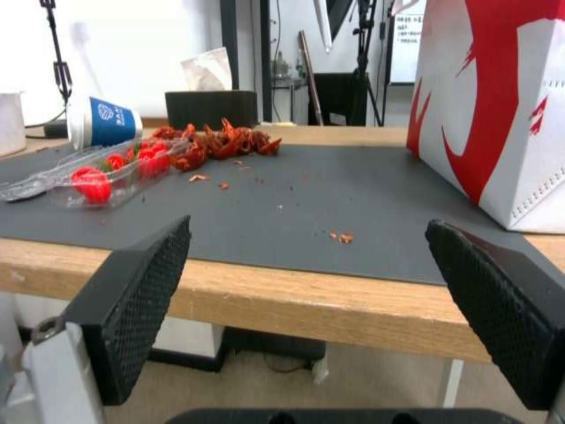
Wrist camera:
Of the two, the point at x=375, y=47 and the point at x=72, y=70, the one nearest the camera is the point at x=72, y=70.
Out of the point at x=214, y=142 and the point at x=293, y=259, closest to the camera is the point at x=293, y=259.
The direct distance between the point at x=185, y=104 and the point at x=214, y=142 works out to 311 mm.
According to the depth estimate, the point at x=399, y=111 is 2518 mm from the camera.
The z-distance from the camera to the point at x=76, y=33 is 876 mm.
